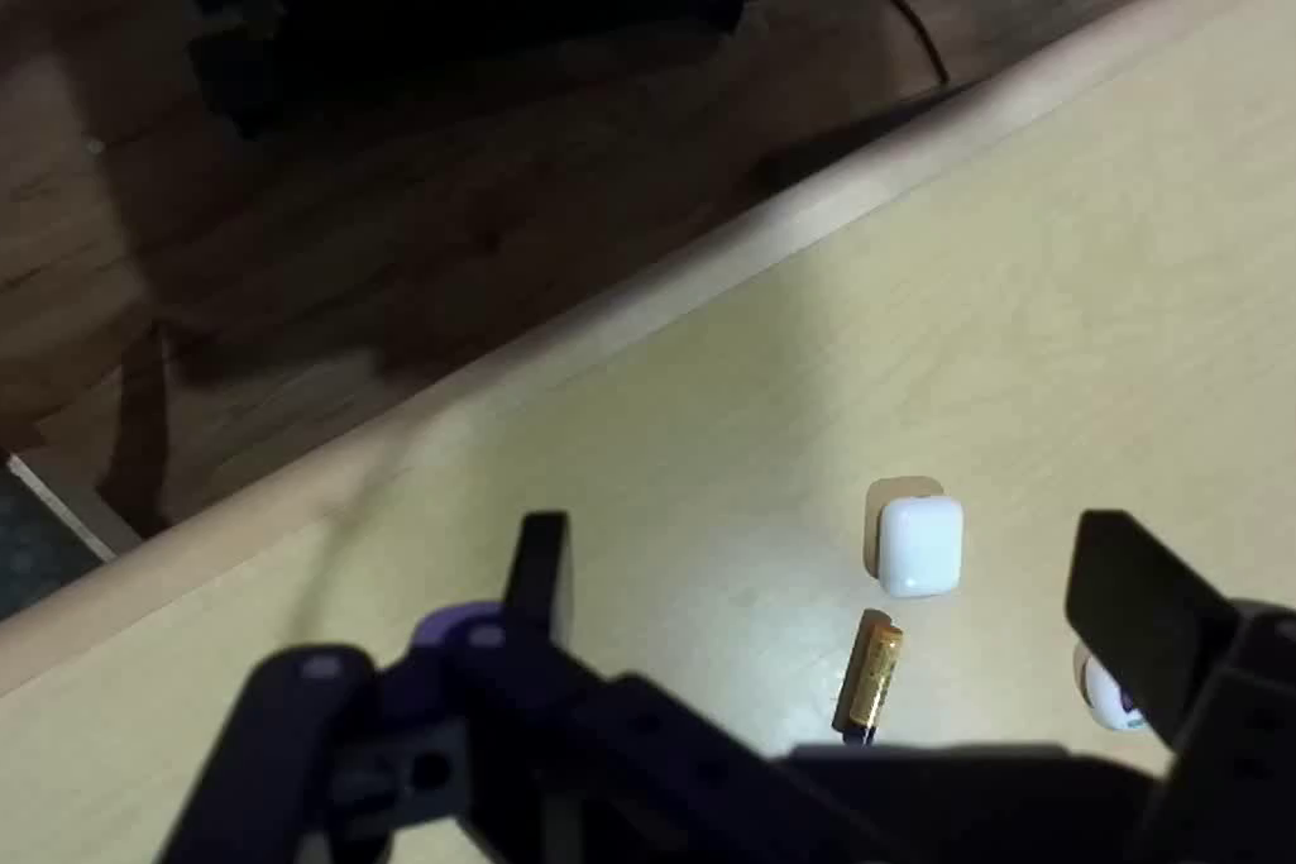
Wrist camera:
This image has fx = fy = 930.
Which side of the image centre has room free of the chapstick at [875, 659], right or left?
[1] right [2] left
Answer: 2
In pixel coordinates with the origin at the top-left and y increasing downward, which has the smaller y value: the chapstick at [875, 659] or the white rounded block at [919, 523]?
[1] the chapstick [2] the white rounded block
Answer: 2
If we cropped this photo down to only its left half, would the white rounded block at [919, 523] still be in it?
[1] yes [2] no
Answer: 2
